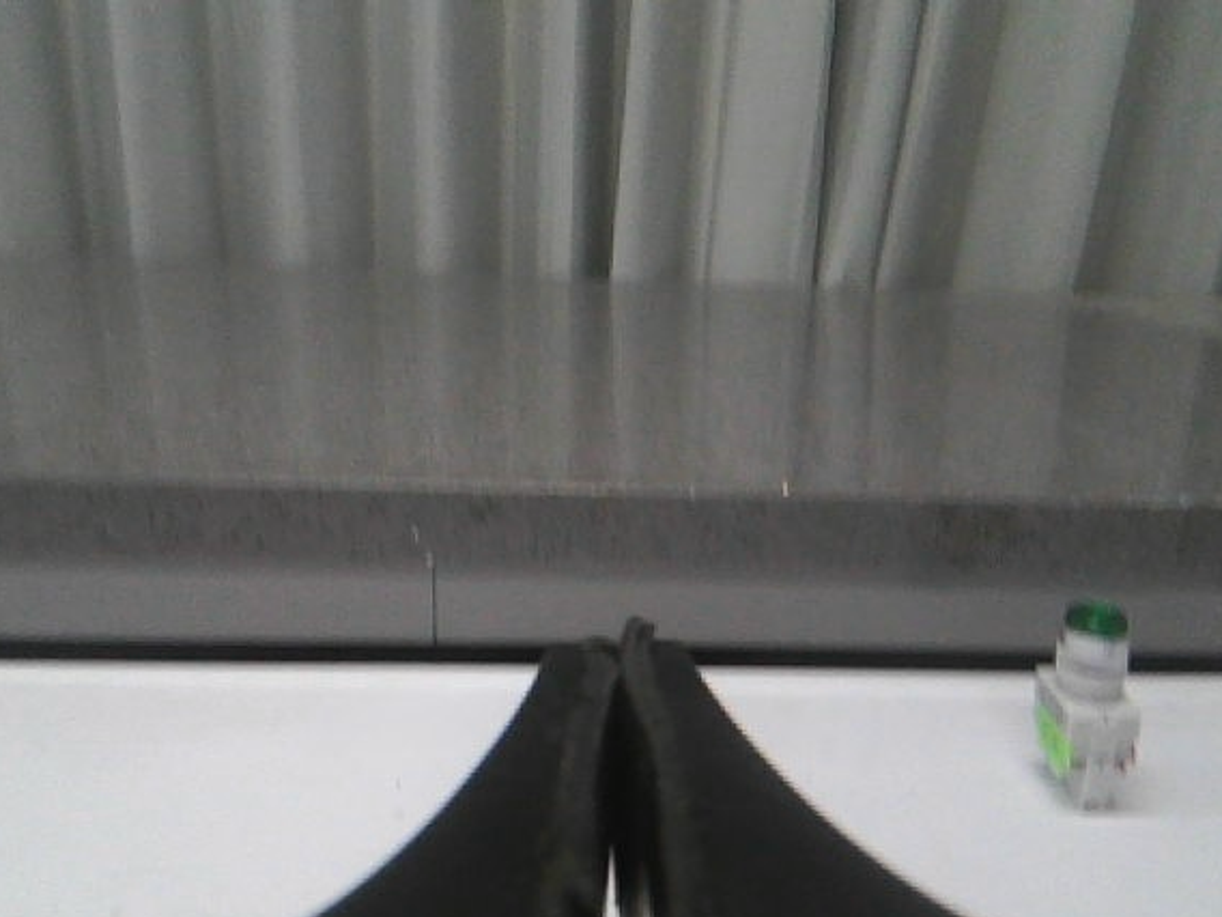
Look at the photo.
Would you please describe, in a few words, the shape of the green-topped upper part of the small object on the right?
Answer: A short, round cylinder
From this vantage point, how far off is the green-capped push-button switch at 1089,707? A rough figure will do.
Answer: approximately 436 millimetres
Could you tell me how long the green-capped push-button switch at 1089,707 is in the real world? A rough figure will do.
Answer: approximately 89 millimetres
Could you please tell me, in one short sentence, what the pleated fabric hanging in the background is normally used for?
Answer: It is normally used to cover a window or screen off an area.
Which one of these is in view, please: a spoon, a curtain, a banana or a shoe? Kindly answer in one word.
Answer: Curtain
